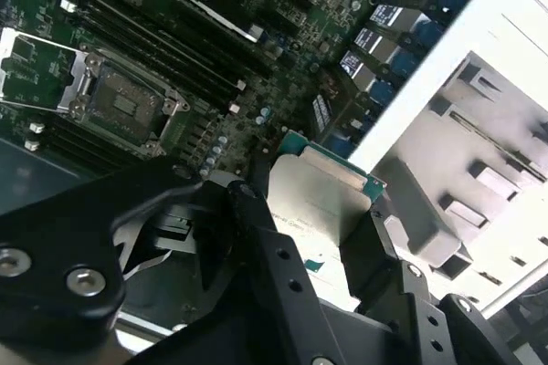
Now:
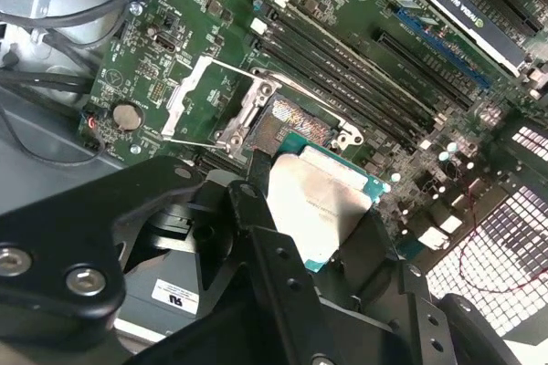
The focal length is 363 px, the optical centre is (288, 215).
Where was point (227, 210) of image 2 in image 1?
on the gripper
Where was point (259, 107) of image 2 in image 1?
[92, 77]
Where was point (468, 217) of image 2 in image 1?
hidden
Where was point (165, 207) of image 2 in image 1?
on the gripper
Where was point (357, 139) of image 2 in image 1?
[185, 106]
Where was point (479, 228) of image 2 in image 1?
hidden
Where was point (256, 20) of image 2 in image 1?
[63, 1]
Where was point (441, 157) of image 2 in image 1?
[258, 121]
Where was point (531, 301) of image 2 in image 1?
hidden
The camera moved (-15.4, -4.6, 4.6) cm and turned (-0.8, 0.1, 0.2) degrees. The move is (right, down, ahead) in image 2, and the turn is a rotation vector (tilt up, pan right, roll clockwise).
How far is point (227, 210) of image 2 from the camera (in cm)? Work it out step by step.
In image 1: it moves with the camera, so can't triangulate
Estimated depth ≈ 10.5 cm
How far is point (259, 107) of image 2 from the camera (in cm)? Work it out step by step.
In image 1: (92, 77)
Lens distortion: small
With the camera's turn undone = (92, 77) rotated by (0.8, -0.1, -0.2) degrees = (90, 72)
Shift in x = 90 - 259 = -169 px
Pixels from centre = 90 - 288 = -198 px
Depth = (focal length * move right - pixels from centre * move ahead) / shift = (363 * (-15.4) - (-198) * 4.6) / (-169) = (-5590.2 - (-910.8)) / (-169) = -4679.4 / (-169) = 27.7 cm
